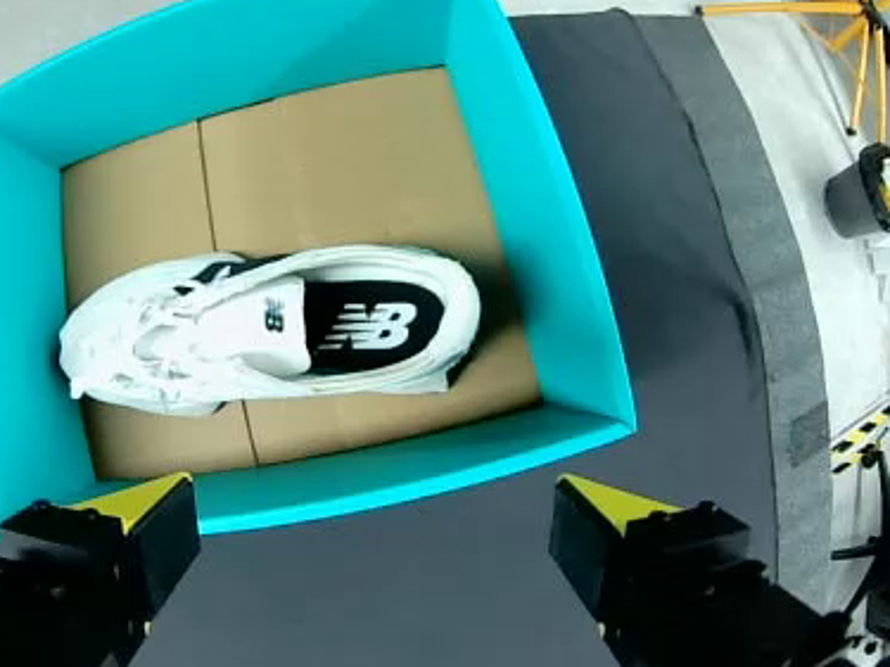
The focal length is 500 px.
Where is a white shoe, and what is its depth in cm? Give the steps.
Pixel: (183, 335)
Edge pixels: (264, 260), (273, 398)
Size in pixels = sqrt((273 - 264)**2 + (398 - 260)**2) = 138 px
Physical size ~ 7.5 cm
Distance from the camera = focal length * physical size / size in pixels = 500 * 7.5 / 138 = 27.2 cm
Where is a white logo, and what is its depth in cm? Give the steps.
Pixel: (378, 328)
Edge pixels: (333, 326), (409, 326)
Size in pixels = 409 - 333 = 76 px
Physical size ~ 4.7 cm
Distance from the camera = focal length * physical size / size in pixels = 500 * 4.7 / 76 = 30.9 cm
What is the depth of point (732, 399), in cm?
34.0
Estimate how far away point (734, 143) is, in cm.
37.1
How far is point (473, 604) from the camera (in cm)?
32.9
